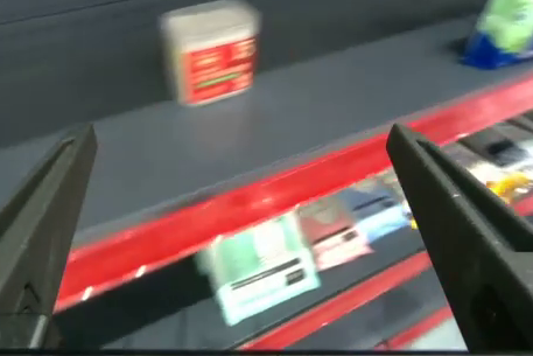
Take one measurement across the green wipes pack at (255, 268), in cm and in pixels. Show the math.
True size ≈ 18.6 cm
Edge pixels: (212, 288), (306, 245)
Size in the image = sqrt((306 - 212)^2 + (288 - 245)^2) = 103 px
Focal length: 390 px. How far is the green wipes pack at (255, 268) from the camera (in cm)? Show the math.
Distance from the camera = focal length * true size / size in the image = 390 * 18.6 / 103 = 70.4 cm
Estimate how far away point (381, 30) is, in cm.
55.3
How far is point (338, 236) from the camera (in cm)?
74.9
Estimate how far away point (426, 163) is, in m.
0.107
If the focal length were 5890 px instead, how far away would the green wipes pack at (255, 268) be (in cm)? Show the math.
Distance from the camera = focal length * true size / size in the image = 5890 * 18.6 / 103 = 1063.6 cm
